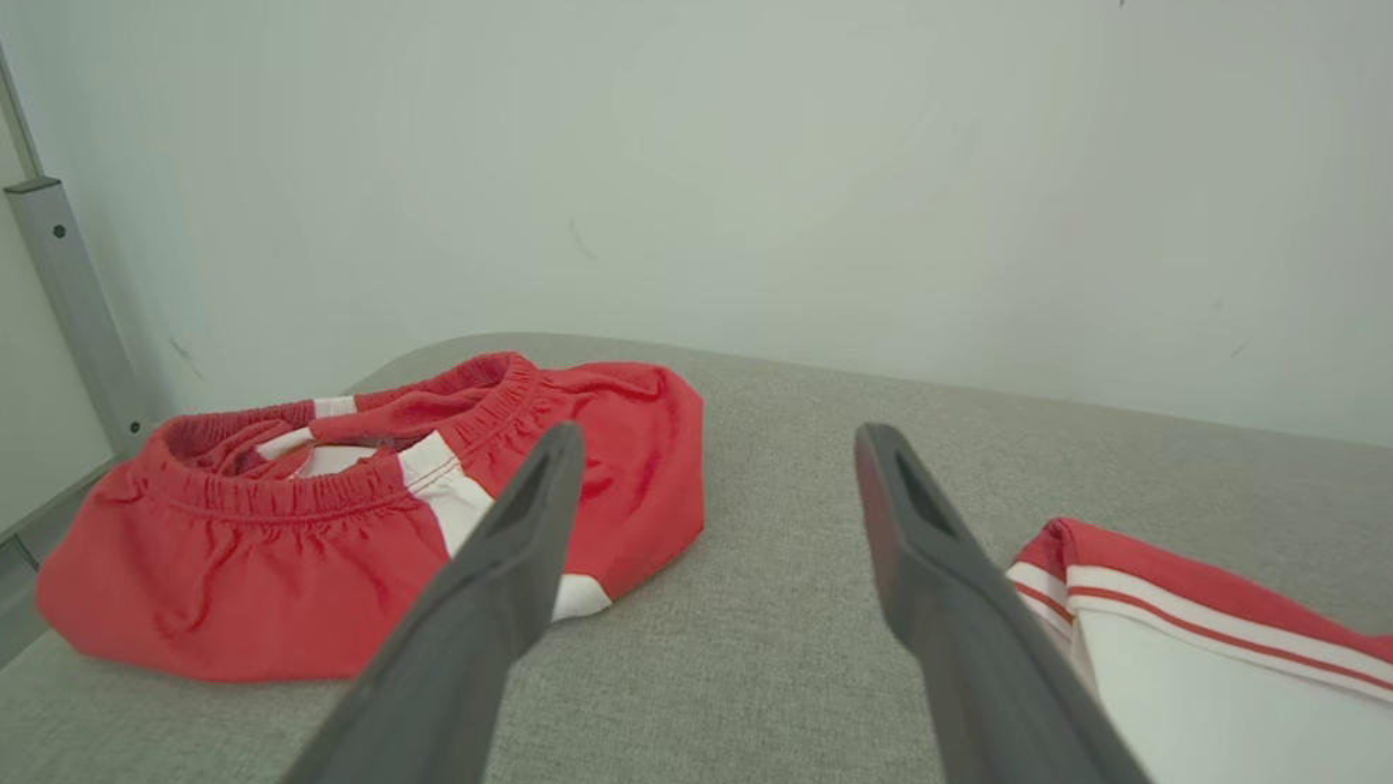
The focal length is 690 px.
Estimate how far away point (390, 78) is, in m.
0.531
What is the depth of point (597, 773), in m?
0.185
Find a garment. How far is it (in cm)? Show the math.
Position in the image: (243, 561)
Edge pixels: (38, 592), (699, 459)
Apparent span = √((699 − 38)² + (592 − 459)²) = 674 px
Actual span ≈ 22.2 cm
Depth = focal length × actual span / apparent span = 690 × 22.2 / 674 = 22.7 cm
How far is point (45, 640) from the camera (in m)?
0.229
